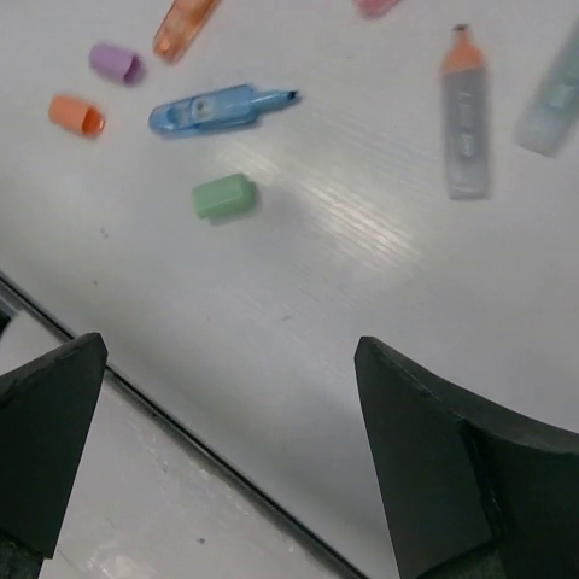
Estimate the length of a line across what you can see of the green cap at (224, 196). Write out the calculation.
Actual span ≈ 2.7 cm
Edges: (219, 178), (231, 216)
Apparent span = √((231 − 219)² + (216 − 178)²) = 40 px
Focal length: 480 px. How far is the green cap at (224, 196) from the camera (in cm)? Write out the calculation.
Depth = focal length × actual span ÷ apparent span = 480 × 2.7 ÷ 40 = 32.4 cm
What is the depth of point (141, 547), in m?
0.348
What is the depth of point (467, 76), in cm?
27.6
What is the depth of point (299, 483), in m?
0.313
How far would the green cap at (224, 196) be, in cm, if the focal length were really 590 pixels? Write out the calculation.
Depth = focal length × actual span ÷ apparent span = 590 × 2.7 ÷ 40 = 39.8 cm
